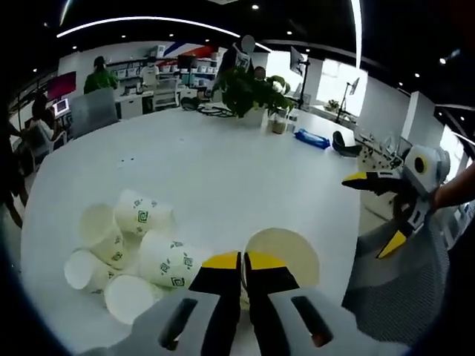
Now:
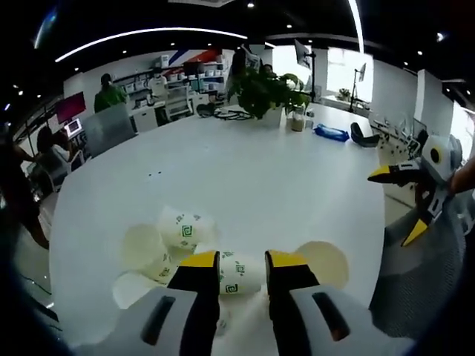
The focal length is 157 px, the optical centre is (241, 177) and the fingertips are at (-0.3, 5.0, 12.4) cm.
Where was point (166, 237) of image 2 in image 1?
[122, 221]
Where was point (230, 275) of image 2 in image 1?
[176, 267]
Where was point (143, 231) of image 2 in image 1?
[100, 211]
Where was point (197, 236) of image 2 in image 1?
[151, 222]
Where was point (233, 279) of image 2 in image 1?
[179, 272]
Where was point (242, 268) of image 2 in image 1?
[189, 261]
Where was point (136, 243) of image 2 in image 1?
[91, 222]
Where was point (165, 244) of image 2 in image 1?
[121, 228]
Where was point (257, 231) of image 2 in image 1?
[216, 225]
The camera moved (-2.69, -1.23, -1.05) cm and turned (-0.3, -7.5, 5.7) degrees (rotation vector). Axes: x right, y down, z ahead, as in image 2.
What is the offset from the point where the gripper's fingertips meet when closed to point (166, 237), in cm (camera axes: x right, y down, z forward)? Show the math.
Same point in image 1: (122, 221)
Lens distortion: too large to triangulate
Depth by eye ≈ 20.0 cm
Right of the camera ≈ -11.1 cm
Down from the camera ≈ 8.8 cm
From the fingertips = (right, down, depth) - fingertips = (-11.1, 8.8, 20.0) - (-0.3, 5.0, 12.4) = (-10.8, 3.8, 7.6) cm
Between the fingers? no
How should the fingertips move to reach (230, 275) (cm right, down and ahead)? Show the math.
Same point in image 1: (176, 267)
Lens distortion: too large to triangulate
Depth by eye ≈ 15.2 cm
Right of the camera ≈ -1.2 cm
Down from the camera ≈ 11.0 cm
From the fingertips = (right, down, depth) - fingertips = (-1.2, 11.0, 15.2) - (-0.3, 5.0, 12.4) = (-0.9, 6.0, 2.8) cm
Between the fingers? no
